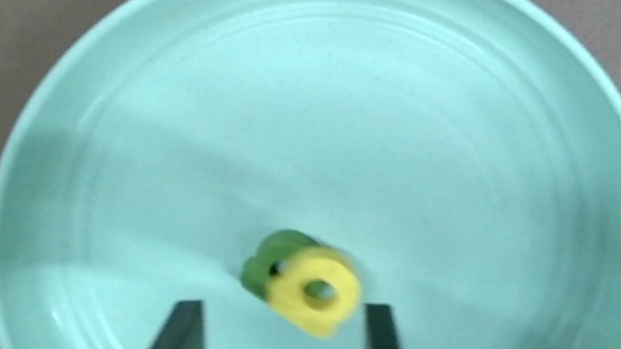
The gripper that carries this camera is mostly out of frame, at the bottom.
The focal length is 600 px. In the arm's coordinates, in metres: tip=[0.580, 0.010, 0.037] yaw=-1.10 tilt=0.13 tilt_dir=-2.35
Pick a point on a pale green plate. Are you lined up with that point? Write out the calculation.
Pale green plate: at (447, 133)
Going straight down, the gripper lands at: (287, 298)
Gap right in the picture: about 0.051 m
Gap up in the picture: about 0.048 m
Picture right, in the arm's axes = (cos(yaw), sin(yaw)) = (cos(-1.10), sin(-1.10)) = (0.454, -0.891)
Picture up, in the arm's axes = (-sin(yaw), cos(yaw)) = (0.891, 0.454)
Move = gap right * picture right + gap up * picture up = 0.051 * (0.454, -0.891) + 0.048 * (0.891, 0.454) = (0.066, -0.024) m
Goal = tip + move = (0.580, 0.010) + (0.066, -0.024) = (0.646, -0.014) m
Length of the move = sqrt(0.066^2 + (-0.024)^2) = 0.070 m
Lined up (within 0.02 m)? 0.070 >= 0.02, so no
